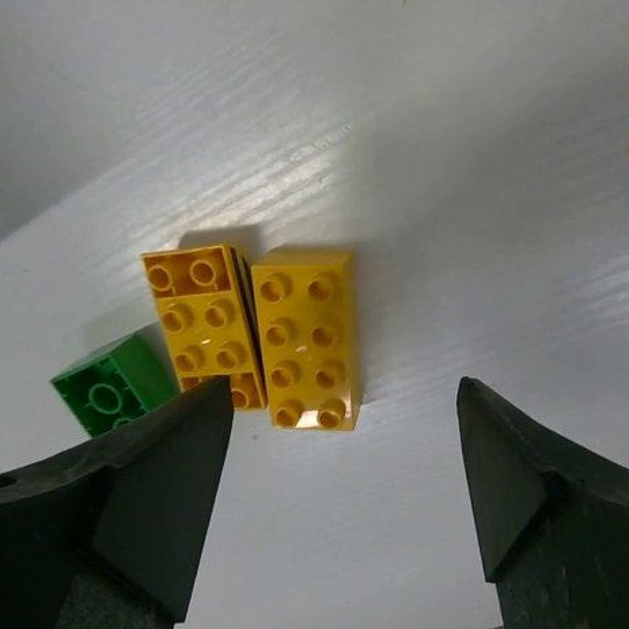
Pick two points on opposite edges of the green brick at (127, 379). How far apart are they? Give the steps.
Real span: about 3.8 cm
Opposite edges: (72, 412), (161, 359)
Apparent span = sqrt((161 - 72)^2 + (412 - 359)^2) = 104 px
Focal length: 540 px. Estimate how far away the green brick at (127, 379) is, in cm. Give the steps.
Distance from the camera = focal length * real span / apparent span = 540 * 3.8 / 104 = 19.7 cm
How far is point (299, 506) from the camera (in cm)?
23.8
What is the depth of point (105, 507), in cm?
7.8
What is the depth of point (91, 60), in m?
0.178
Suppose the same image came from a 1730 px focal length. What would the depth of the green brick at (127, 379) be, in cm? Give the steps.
Distance from the camera = focal length * real span / apparent span = 1730 * 3.8 / 104 = 63.2 cm
